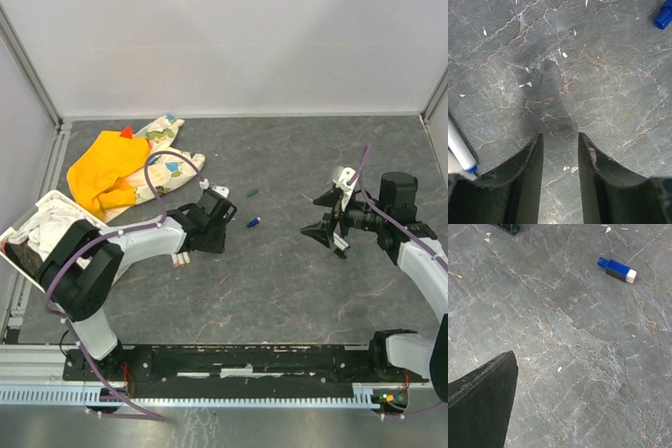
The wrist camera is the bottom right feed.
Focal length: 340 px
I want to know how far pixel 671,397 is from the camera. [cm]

28.8 centimeters

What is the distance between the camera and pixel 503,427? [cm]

13.4 centimeters

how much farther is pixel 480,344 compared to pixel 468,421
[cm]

22.4 centimeters

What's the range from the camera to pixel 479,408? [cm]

11.0 centimeters

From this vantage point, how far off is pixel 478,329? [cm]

33.2 centimeters

